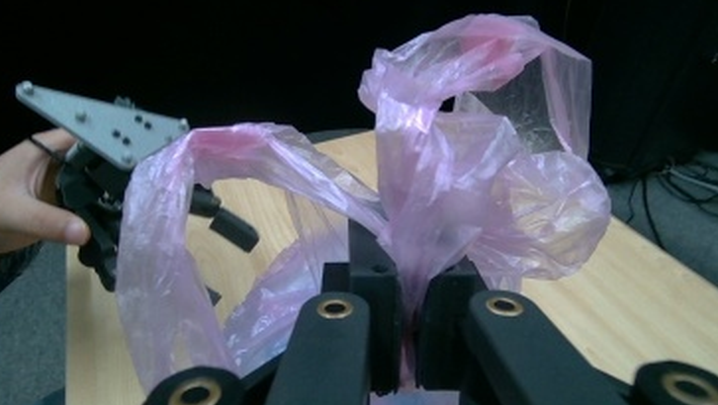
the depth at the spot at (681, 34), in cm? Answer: 132.0 cm.
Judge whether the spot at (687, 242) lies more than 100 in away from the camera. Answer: No.
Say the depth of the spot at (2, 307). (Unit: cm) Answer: 113.2 cm.
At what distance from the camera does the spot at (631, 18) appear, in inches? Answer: 53.3 in.
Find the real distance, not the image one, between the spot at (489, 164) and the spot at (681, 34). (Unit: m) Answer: 1.643 m.
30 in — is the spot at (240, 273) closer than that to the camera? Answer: Yes.
